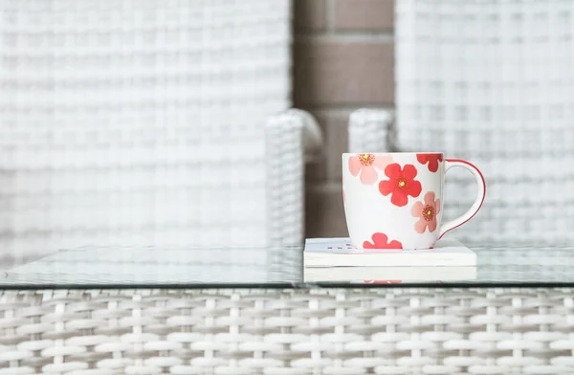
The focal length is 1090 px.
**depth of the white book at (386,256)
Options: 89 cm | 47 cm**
89 cm

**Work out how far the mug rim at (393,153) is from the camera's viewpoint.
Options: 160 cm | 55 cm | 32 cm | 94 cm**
94 cm

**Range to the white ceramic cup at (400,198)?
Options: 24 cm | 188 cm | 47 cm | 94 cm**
94 cm

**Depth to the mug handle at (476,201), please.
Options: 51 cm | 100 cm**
100 cm

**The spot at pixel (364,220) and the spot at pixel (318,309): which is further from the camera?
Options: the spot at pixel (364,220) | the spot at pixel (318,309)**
the spot at pixel (364,220)

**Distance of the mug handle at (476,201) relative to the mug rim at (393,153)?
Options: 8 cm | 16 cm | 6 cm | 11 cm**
11 cm

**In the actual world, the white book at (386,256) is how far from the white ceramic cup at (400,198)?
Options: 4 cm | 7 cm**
7 cm

